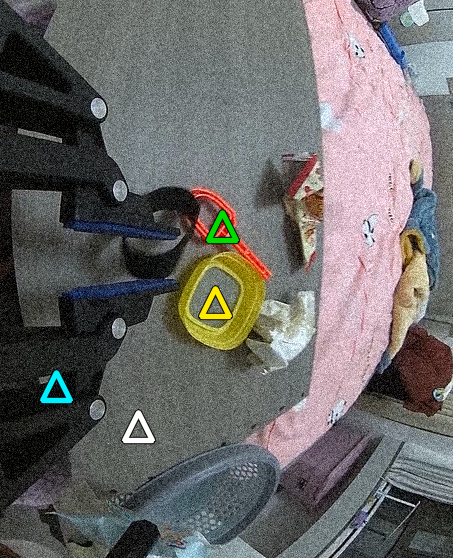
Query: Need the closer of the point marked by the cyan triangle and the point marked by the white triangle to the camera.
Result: The point marked by the cyan triangle is closer to the camera.
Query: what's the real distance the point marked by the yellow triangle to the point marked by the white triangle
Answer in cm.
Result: About 12.5 cm apart.
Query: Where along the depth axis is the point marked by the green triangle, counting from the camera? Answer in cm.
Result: I'd estimate 19.3 cm.
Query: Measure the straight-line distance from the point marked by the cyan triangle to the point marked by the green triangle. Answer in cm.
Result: Looks like 15.5 cm.
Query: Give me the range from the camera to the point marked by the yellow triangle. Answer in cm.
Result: Maybe 21.8 cm.
